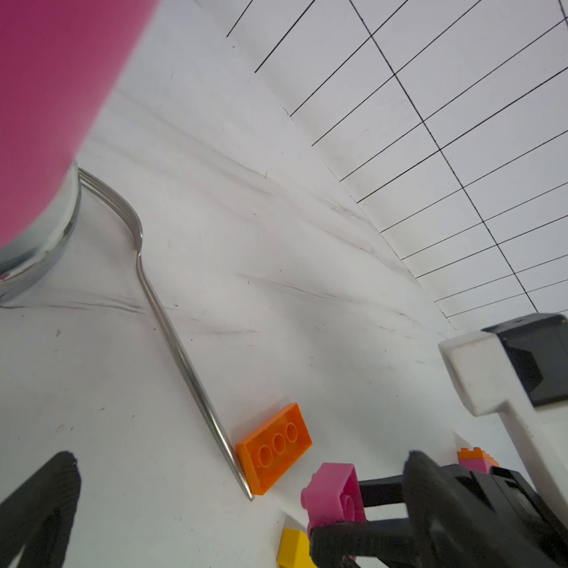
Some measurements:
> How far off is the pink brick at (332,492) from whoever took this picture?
About 6.3 in.
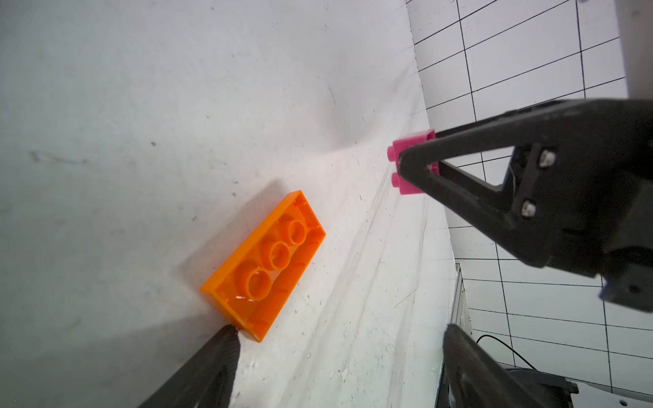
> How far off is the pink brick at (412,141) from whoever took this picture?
About 5.4 in.
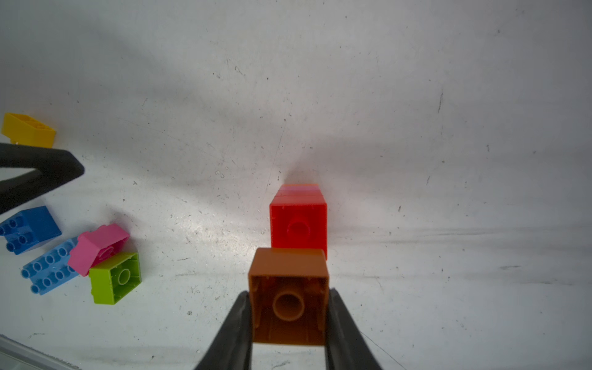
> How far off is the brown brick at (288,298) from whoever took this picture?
About 3.5 in.
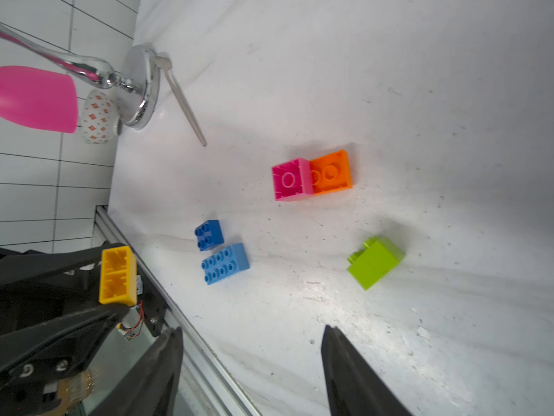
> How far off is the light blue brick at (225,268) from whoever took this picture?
About 11.1 in.
